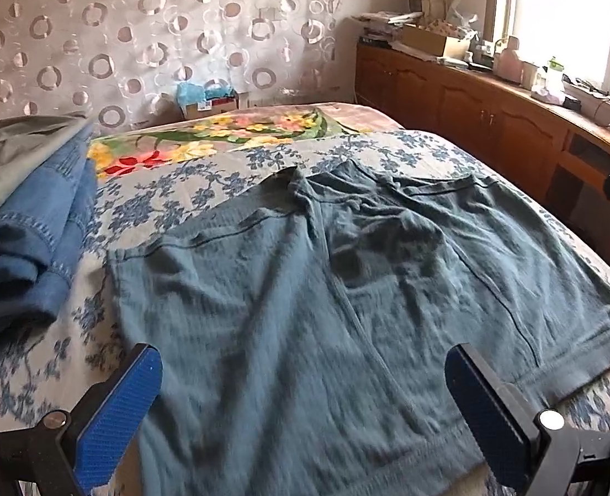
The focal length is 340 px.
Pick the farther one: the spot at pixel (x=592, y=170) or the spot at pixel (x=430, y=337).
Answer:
spot at pixel (x=592, y=170)
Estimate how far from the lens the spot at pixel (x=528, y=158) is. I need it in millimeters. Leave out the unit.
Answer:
1152
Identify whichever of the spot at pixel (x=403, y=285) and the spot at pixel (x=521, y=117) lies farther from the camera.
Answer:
spot at pixel (x=521, y=117)
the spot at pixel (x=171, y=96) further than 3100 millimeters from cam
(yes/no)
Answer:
No
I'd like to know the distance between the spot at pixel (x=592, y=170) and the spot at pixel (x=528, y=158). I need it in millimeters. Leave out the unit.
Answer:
299
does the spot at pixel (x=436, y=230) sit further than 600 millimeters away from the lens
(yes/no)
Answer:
No
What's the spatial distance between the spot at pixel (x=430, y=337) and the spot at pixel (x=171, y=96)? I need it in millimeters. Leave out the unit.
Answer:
1904
